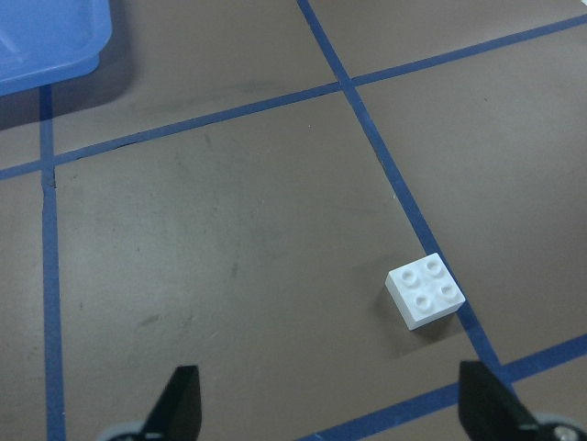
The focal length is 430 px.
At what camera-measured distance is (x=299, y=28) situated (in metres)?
0.381

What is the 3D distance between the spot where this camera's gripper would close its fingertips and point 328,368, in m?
0.086

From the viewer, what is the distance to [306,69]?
357 millimetres

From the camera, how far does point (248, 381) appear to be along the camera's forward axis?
0.787 feet

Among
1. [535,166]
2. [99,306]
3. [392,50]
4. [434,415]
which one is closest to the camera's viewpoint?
[434,415]

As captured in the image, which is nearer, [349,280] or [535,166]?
[349,280]

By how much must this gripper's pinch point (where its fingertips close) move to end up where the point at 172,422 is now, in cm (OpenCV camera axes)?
(-4.5, -0.3, -4.5)

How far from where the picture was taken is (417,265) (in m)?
0.247

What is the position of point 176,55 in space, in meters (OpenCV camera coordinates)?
(-0.103, -0.143, 0.370)

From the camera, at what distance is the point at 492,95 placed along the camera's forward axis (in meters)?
0.335

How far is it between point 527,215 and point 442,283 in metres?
0.091

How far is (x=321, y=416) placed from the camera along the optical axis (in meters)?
0.230

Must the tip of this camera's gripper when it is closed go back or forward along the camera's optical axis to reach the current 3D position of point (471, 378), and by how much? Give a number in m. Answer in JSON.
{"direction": "back", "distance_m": 0.024}

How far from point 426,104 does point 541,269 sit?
14.8cm

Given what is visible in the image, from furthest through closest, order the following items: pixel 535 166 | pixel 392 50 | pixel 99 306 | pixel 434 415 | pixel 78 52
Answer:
pixel 392 50 → pixel 78 52 → pixel 535 166 → pixel 99 306 → pixel 434 415

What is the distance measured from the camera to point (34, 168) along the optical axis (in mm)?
318

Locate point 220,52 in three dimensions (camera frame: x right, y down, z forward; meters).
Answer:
(-0.065, -0.145, 0.370)

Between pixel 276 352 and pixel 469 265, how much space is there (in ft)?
0.431

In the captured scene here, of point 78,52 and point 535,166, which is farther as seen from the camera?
point 78,52

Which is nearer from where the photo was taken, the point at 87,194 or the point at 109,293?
the point at 109,293

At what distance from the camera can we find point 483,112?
0.327 m

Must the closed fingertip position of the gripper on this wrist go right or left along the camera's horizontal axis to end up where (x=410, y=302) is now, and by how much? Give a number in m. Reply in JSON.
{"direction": "right", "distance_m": 0.052}

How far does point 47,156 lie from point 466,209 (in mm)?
308

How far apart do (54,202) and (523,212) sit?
0.324 metres

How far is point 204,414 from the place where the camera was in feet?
0.763

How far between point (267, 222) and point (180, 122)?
0.115 meters

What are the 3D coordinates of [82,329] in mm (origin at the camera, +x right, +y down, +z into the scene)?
(-129, 66, 258)
